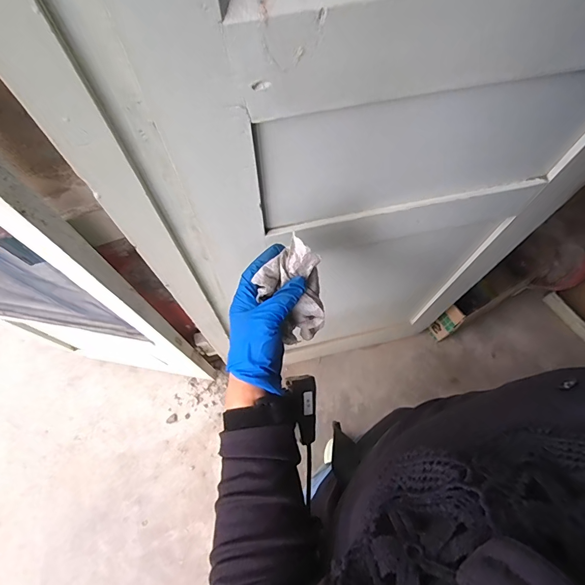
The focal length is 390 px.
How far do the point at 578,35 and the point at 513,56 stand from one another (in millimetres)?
59

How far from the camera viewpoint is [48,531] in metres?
1.33

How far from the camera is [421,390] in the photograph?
4.608 feet

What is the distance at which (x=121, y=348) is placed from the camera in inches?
54.62

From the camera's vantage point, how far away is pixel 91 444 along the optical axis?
4.691 ft

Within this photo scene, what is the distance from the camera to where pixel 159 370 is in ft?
4.70

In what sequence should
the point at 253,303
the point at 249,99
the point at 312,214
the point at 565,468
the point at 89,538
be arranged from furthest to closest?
the point at 89,538, the point at 312,214, the point at 253,303, the point at 249,99, the point at 565,468

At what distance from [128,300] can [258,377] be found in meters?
0.36

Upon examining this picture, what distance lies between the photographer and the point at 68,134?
13.52 inches

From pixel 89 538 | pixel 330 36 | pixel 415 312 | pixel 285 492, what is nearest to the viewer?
pixel 330 36

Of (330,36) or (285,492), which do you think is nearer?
(330,36)

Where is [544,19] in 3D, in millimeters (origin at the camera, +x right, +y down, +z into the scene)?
(204, -221, 314)

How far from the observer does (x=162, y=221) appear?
0.50 m

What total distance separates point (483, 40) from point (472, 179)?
24.6cm

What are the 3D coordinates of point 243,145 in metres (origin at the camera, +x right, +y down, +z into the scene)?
(-0.046, -0.140, 0.370)

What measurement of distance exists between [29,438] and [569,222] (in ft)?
6.90

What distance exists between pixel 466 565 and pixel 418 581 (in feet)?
0.08

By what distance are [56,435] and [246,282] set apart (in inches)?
56.21

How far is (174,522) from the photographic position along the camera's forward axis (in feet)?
4.30

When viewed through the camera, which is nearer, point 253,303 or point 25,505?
point 253,303

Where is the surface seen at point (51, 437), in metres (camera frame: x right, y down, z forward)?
(-0.897, 0.540, 1.444)

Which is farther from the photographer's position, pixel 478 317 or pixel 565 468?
pixel 478 317

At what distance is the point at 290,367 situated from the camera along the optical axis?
4.638 feet
